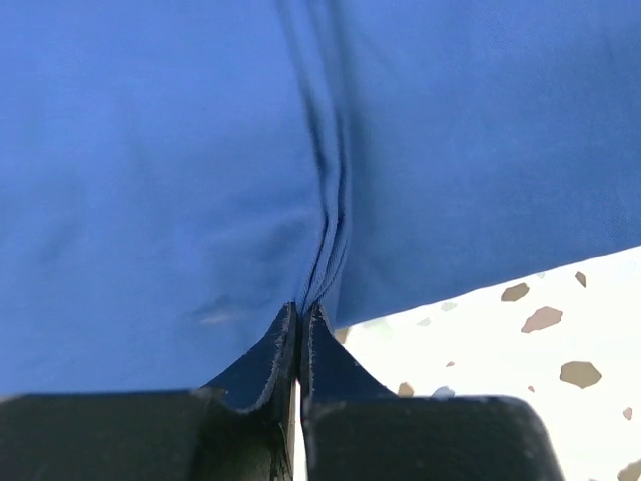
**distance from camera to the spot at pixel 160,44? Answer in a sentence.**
The camera is 17.4 centimeters from the spot at pixel 160,44.

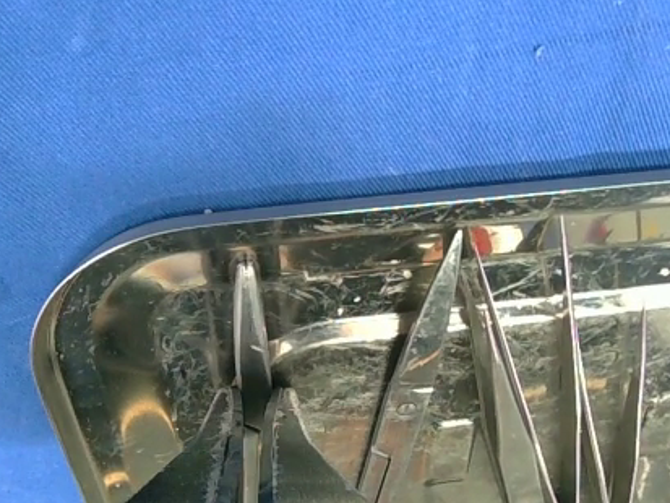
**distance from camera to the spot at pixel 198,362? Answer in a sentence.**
The camera is 13.3 centimeters from the spot at pixel 198,362.

